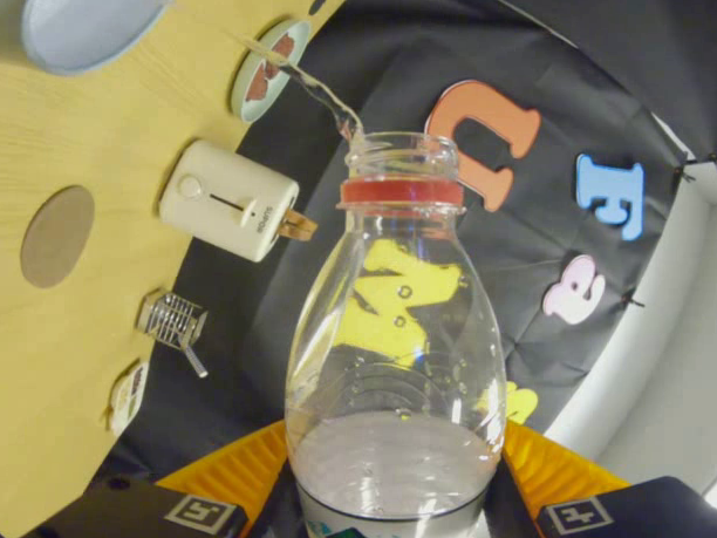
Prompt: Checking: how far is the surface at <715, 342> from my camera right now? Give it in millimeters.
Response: 1285

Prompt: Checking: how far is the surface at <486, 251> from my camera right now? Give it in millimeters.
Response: 973

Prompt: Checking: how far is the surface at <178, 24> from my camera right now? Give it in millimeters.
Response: 239

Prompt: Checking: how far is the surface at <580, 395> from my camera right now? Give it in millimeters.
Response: 1361

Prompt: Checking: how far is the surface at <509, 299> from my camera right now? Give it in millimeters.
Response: 1036

